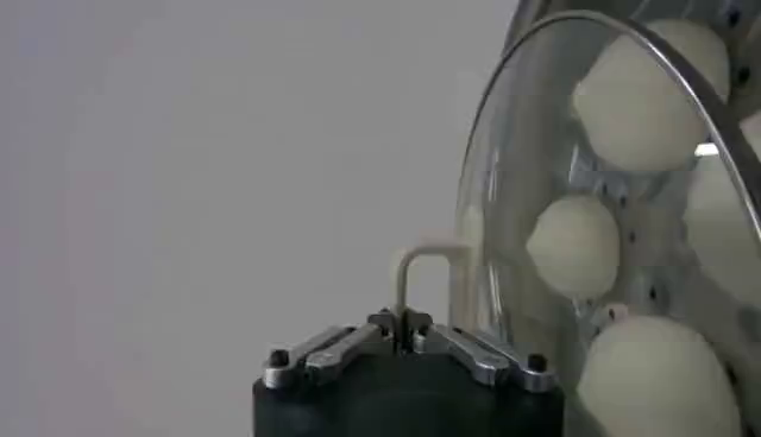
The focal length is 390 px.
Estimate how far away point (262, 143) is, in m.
0.557
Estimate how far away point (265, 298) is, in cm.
57.5
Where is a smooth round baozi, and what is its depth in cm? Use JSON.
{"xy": [572, 245], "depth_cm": 25.6}
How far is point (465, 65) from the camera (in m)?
0.544
